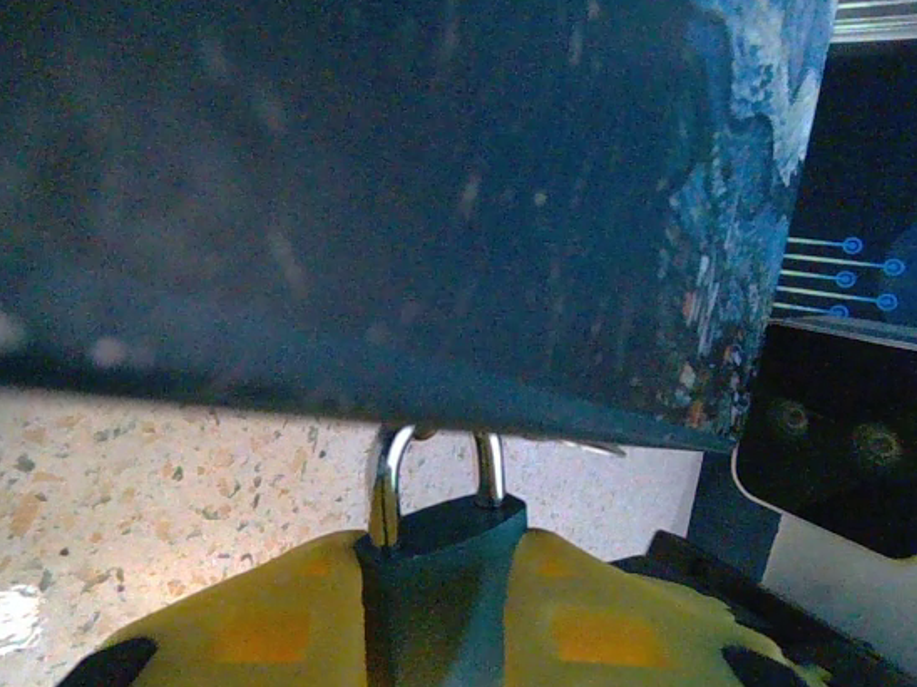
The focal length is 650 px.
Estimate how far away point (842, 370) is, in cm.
13.0
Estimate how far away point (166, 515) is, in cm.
10.9
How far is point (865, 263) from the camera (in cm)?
66.7
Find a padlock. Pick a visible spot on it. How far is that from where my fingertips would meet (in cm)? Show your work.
Where the fingertips would meet: at (437, 570), depth ≈ 9.3 cm
Padlock: at (434, 562), depth ≈ 7.9 cm
Ahead = object depth − fingertip depth = 7.9 − 9.3 = -1.4 cm
Right of the fingertips ≈ -0.1 cm
Down from the fingertips ≈ -0.6 cm
Total distance = √(ahead² + right² + down²) = √((-1.4)² + (-0.1)² + (-0.6)²) = 1.5 cm
